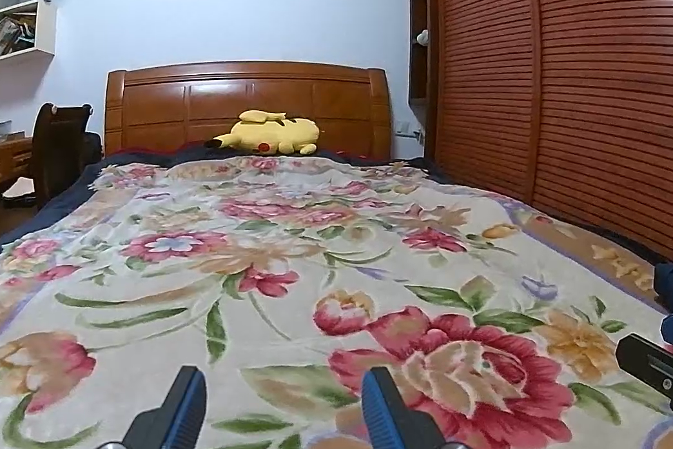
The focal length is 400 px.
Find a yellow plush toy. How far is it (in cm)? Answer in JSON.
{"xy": [274, 133], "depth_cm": 169.8}
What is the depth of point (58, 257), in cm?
70.6
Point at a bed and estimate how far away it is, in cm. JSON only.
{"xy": [46, 217], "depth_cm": 97.6}
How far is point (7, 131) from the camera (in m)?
1.733
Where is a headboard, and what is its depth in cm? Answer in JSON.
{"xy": [245, 101], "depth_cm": 184.4}
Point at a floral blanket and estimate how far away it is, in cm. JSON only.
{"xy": [265, 298], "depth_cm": 55.3}
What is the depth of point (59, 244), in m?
0.777
